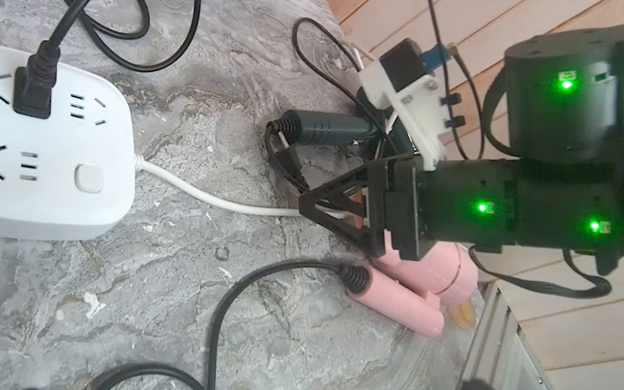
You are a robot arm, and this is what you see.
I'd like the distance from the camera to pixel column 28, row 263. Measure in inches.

about 8.2 inches

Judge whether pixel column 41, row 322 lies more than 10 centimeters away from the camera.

yes

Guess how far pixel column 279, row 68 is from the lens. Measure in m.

about 0.461 meters

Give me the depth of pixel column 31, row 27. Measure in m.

about 0.250 meters

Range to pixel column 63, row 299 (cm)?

about 21.6 centimeters

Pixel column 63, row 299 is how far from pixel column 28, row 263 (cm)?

about 2.6 centimeters

